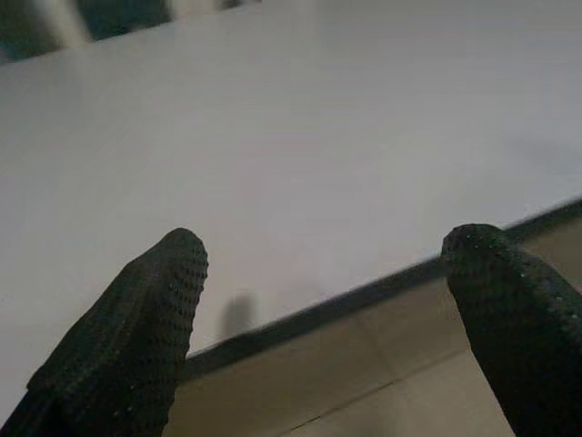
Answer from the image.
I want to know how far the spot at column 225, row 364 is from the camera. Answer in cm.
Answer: Somewhere near 14.9 cm.
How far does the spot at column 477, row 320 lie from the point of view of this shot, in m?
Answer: Looks like 0.083 m.
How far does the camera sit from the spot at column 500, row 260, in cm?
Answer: Maybe 7.7 cm.
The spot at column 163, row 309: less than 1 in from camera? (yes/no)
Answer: no
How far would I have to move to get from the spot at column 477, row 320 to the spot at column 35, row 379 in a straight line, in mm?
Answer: approx 85 mm
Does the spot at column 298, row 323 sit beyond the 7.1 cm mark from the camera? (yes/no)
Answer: yes
